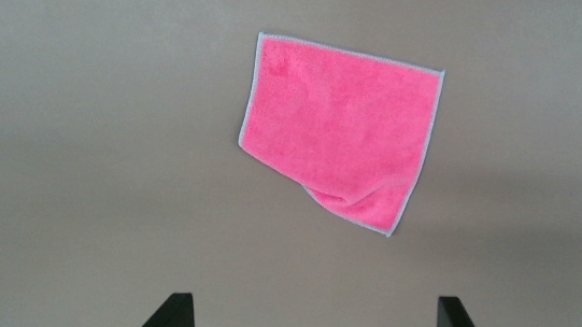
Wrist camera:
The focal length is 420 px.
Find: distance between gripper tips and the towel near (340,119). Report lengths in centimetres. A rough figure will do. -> 40
